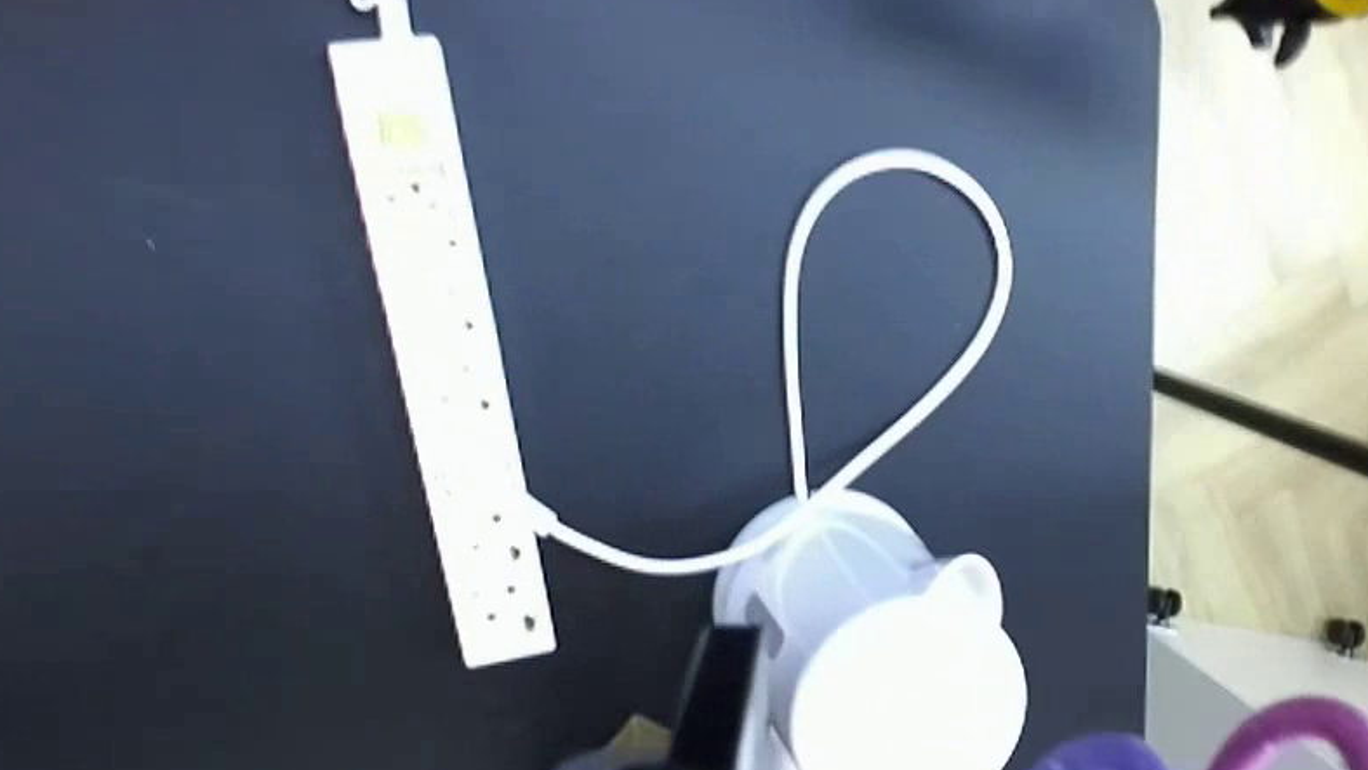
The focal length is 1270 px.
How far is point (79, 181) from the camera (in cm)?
60.7
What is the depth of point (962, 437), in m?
0.79
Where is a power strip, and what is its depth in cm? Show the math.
Position in the image: (390, 68)
Endpoints: (382, 36), (504, 661)
Size in pixels = sqrt((504 - 382)^2 + (661 - 36)^2) = 637 px
True size: about 32.8 cm
Depth = focal length * true size / size in pixels = 1270 * 32.8 / 637 = 65.4 cm
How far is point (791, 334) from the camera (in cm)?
73.3
